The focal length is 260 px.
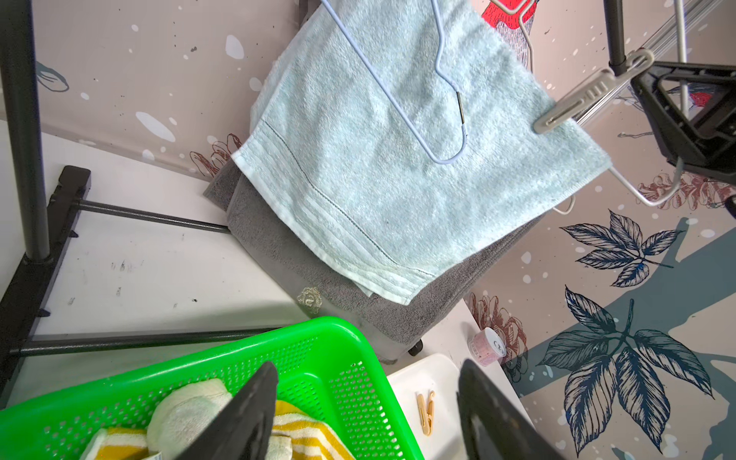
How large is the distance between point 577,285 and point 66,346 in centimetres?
97.0

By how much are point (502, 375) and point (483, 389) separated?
81.2cm

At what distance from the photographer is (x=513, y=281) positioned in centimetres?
82.6

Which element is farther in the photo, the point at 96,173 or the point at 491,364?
the point at 491,364

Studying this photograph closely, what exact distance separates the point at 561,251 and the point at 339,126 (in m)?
0.76

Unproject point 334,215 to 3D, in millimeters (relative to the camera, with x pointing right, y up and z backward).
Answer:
(-43, 12, -344)

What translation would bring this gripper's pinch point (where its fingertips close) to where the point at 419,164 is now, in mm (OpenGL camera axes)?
(60, 114, -195)

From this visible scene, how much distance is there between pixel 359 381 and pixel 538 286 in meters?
0.65

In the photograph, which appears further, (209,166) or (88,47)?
(209,166)

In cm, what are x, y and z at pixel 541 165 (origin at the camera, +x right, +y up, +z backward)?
(17.1, 5.4, -25.2)

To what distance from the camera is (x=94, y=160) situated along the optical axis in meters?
0.42

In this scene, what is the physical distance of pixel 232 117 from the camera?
515mm

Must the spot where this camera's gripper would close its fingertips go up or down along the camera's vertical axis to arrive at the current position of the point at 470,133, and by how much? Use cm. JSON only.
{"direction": "up", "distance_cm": 13.7}

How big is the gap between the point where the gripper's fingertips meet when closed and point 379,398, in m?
0.31

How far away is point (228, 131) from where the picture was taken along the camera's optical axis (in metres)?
0.53

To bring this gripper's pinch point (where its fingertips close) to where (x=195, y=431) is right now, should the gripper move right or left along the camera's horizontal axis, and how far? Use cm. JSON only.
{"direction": "left", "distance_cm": 14.6}

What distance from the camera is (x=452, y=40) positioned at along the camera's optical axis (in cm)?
23.6

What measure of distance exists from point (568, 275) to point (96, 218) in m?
1.01

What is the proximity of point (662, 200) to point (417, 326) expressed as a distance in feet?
2.17

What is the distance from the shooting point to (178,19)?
0.40m

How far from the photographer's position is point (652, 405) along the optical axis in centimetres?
55.2

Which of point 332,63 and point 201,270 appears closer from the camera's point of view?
point 332,63

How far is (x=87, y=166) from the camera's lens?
1.339 feet

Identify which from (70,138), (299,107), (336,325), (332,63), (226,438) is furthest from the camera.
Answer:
(70,138)

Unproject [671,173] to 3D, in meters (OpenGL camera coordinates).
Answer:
(0.704, 0.111, -0.595)

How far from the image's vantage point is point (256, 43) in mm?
450

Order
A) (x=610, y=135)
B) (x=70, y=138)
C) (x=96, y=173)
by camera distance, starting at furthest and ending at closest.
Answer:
1. (x=610, y=135)
2. (x=70, y=138)
3. (x=96, y=173)
